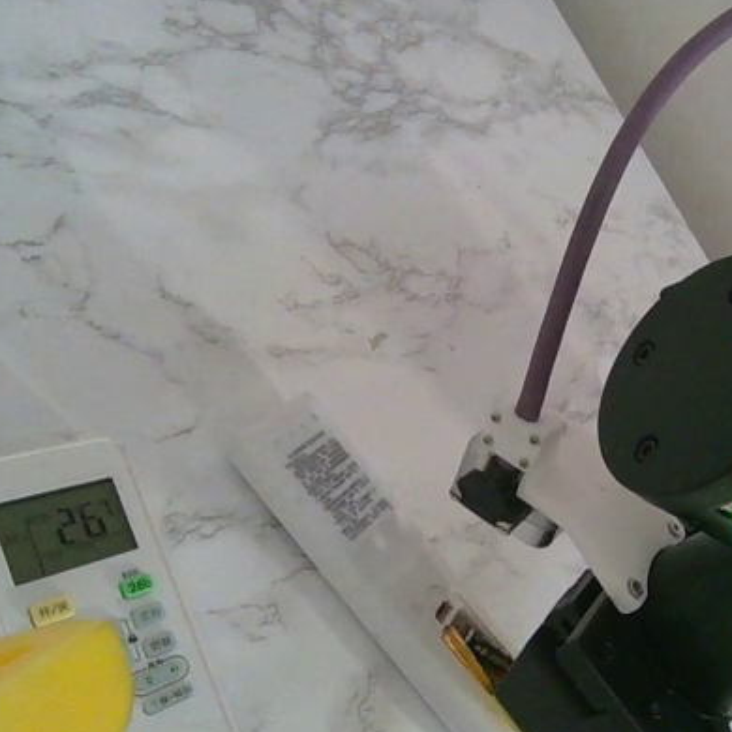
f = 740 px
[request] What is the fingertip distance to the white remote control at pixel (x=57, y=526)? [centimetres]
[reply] Close to 19.5cm.
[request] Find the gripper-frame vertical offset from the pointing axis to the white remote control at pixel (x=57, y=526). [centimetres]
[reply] The gripper should go 6.8cm down.
